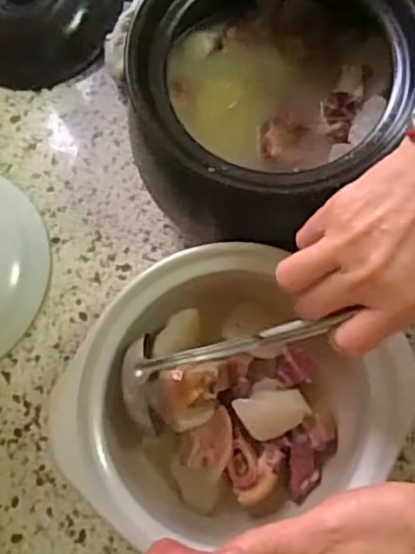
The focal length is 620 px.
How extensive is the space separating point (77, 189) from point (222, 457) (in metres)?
0.260

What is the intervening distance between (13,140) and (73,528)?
0.327 metres

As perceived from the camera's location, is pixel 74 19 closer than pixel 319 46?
No

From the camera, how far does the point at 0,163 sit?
0.567 meters

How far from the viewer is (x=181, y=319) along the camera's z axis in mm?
468

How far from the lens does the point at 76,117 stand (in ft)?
1.876

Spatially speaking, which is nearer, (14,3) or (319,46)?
(319,46)

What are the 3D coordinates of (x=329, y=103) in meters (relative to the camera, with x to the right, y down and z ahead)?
(0.098, -0.140, 0.476)

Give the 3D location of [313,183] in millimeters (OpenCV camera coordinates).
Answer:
(68, -60, 385)

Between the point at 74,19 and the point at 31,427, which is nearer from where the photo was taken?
the point at 31,427

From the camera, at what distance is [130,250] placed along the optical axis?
544mm

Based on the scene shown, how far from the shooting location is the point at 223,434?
1.524 ft

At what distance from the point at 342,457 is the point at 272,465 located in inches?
2.08

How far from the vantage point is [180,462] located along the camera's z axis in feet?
1.527

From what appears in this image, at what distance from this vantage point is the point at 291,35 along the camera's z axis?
495 mm

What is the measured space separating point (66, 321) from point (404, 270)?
315 millimetres

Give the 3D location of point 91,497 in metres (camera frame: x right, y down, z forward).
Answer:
(-0.070, 0.135, 0.418)

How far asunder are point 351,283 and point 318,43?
10.22 inches

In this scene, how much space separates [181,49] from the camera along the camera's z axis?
505 millimetres

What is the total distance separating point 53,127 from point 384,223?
36.5 centimetres

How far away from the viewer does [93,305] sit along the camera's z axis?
1.758ft
